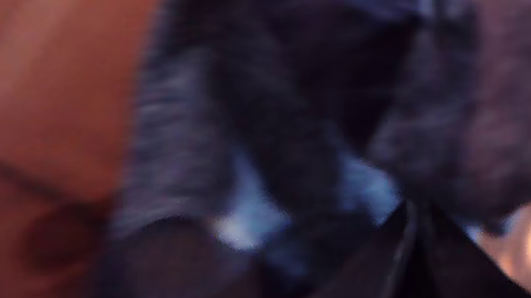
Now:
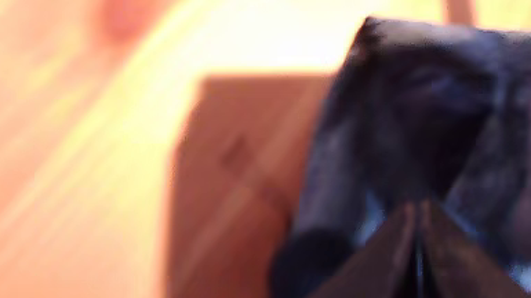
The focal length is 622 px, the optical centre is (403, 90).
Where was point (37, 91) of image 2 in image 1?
out of view
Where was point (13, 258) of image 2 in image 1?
out of view
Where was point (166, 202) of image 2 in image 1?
out of view
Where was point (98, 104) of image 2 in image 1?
out of view
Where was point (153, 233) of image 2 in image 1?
out of view
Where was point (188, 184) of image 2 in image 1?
out of view
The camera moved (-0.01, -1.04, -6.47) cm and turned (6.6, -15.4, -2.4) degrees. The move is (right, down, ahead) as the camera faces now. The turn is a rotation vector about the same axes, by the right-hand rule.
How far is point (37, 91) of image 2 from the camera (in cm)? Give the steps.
Match in image 1: out of view, so can't triangulate
Depth by eye ≈ 18.2 cm
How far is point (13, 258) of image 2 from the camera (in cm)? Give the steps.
Match in image 1: out of view, so can't triangulate
Depth by eye ≈ 16.8 cm
